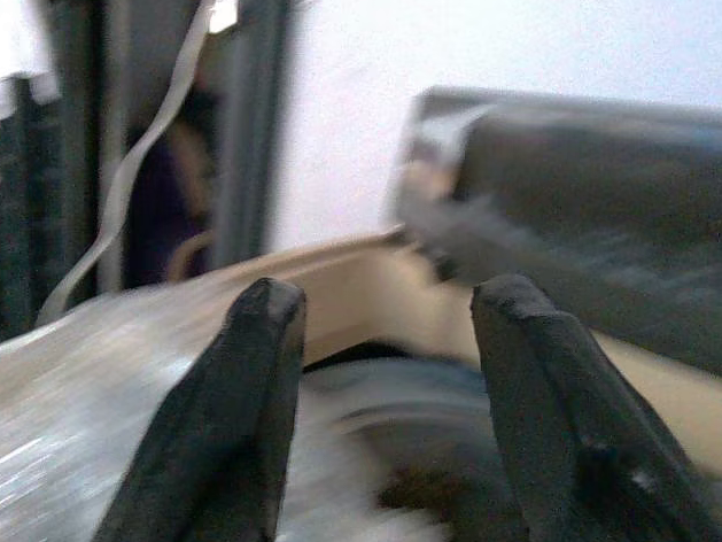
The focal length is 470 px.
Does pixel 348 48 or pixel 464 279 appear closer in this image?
pixel 464 279

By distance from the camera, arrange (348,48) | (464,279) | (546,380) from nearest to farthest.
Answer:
(546,380) < (464,279) < (348,48)

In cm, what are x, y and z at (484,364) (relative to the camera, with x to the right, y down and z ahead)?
(2.7, 2.0, 10.0)

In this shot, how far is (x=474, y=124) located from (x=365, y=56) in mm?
294

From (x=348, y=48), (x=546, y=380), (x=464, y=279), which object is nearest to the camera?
(x=546, y=380)

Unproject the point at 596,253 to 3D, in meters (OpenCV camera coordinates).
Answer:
(0.169, -0.013, 0.333)

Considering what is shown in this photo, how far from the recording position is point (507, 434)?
0.08 m

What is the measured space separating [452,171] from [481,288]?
1.019ft

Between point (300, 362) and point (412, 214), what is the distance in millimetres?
346

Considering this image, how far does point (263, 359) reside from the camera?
0.225ft

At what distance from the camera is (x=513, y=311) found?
0.271ft

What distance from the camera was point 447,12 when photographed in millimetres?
519

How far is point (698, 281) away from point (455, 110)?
0.22 metres

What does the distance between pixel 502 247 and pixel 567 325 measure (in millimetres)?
311

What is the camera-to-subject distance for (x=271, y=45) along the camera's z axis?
66.8 cm

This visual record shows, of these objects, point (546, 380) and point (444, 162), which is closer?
point (546, 380)

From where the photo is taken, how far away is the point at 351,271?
1.281ft

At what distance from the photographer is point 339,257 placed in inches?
14.91

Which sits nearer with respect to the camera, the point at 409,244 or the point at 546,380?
the point at 546,380

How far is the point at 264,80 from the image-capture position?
2.283ft

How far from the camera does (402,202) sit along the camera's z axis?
42.9cm

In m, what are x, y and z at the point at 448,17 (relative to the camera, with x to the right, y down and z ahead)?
(0.098, -0.285, 0.519)

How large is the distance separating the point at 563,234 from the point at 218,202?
0.60 m
